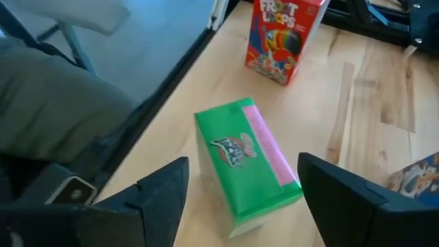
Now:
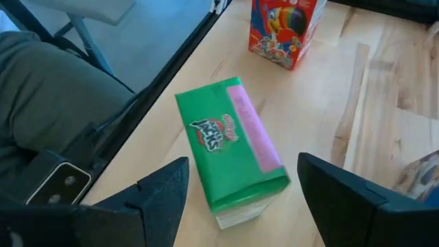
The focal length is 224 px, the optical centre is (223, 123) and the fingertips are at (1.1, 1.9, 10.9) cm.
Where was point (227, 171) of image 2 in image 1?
[249, 185]
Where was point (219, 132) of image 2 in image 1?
[239, 150]
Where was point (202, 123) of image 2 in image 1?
[222, 141]
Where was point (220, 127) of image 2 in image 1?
[239, 145]
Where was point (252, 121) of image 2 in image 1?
[267, 140]
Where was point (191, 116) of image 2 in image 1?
[212, 134]
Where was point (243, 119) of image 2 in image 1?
[260, 137]
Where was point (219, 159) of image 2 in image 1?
[241, 174]
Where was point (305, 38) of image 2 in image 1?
[299, 58]
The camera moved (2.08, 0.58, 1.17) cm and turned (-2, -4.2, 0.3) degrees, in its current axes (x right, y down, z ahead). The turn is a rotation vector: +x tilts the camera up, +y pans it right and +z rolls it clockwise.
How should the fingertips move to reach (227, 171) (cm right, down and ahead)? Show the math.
In image 1: (249, 185)
Lens distortion: small
Without the rotation = (249, 185) rotated by (2, 4.2, -0.3) degrees = (266, 177)
Shift in x = 266 - 227 = 39 px
Pixels from centre = 266 - 223 = 43 px
Depth = (focal length * move right - pixels from centre * move ahead) / shift = (224 * 2.08 - 43 * 1.17) / 39 = (465.92 - 50.31) / 39 = 415.61 / 39 = 10.7 cm
Right of the camera = (x - centre x) * depth / focal length = (227 - 223) * 10.7 / 224 = 0.2 cm
Down from the camera = (y - centre y) * depth / focal length = (171 - 123) * 10.7 / 224 = 2.3 cm
Offset = (right, down, depth) - fingertips = (0.2, 2.3, 10.7) - (1.1, 1.9, 10.9) = (-0.9, 0.4, -0.2) cm
Between the fingers? yes
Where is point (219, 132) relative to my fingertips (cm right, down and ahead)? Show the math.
In image 1: (239, 150)
Lens distortion: small
Without the rotation = (239, 150) rotated by (2, 4.2, -0.3) degrees = (256, 142)
Shift in x = 256 - 219 = 37 px
Pixels from centre = 256 - 223 = 33 px
Depth = (focal length * move right - pixels from centre * move ahead) / shift = (224 * 2.08 - 33 * 1.17) / 37 = (465.92 - 38.61) / 37 = 427.31 / 37 = 11.5 cm
Right of the camera = (x - centre x) * depth / focal length = (219 - 223) * 11.5 / 224 = -0.2 cm
Down from the camera = (y - centre y) * depth / focal length = (132 - 123) * 11.5 / 224 = 0.5 cm
Offset = (right, down, depth) - fingertips = (-0.2, 0.5, 11.5) - (1.1, 1.9, 10.9) = (-1.3, -1.4, 0.6) cm
Between the fingers? maybe
